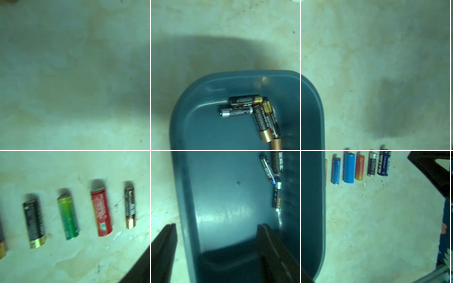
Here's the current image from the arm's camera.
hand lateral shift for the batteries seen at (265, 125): 5.9 centimeters to the right
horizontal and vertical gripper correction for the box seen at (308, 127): 10.4 centimeters to the right, then 1.7 centimeters up
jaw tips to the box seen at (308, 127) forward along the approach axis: 11.3 centimeters
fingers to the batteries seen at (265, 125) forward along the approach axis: 13.4 centimeters
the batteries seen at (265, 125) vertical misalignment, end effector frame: 1.2 centimeters up
